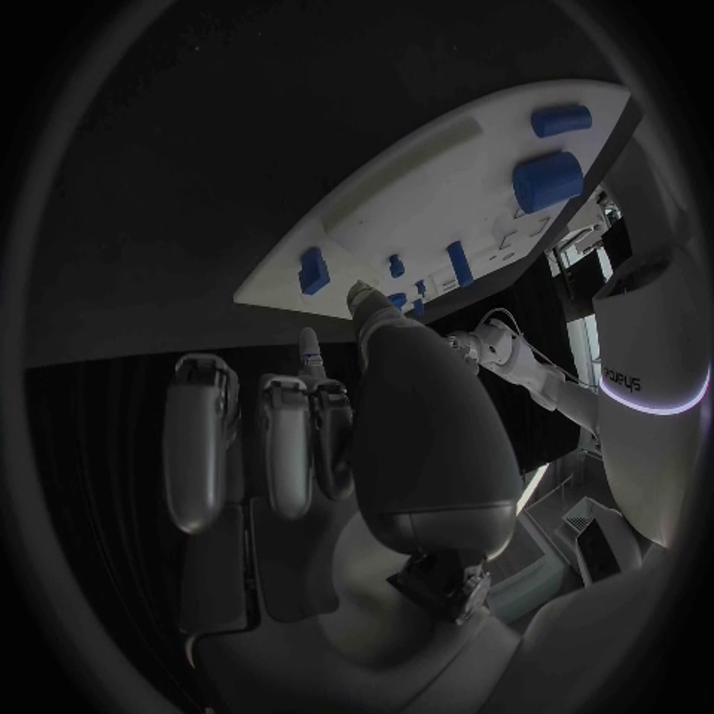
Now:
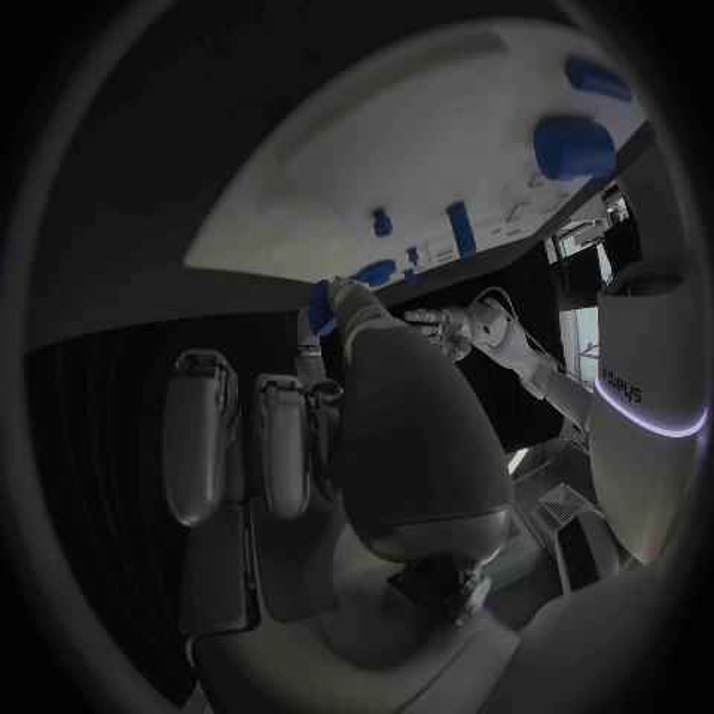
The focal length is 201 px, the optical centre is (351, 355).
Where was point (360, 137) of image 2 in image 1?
[382, 210]
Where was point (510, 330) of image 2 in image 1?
[516, 347]
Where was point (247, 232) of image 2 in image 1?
[289, 276]
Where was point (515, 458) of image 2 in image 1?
[535, 477]
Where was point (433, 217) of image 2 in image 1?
[436, 256]
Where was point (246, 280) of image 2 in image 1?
[279, 316]
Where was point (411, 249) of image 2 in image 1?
[419, 282]
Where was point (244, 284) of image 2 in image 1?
[276, 320]
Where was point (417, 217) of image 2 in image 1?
[423, 258]
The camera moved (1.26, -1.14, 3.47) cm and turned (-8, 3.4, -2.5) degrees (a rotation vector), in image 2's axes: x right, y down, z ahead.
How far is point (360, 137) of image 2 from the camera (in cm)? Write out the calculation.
Same point in image 1: (382, 210)
Lens distortion: too large to triangulate
Depth ≈ 6.6 cm
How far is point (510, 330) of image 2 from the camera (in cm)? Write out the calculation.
Same point in image 1: (516, 347)
Lens distortion: too large to triangulate
Depth ≈ 42.4 cm
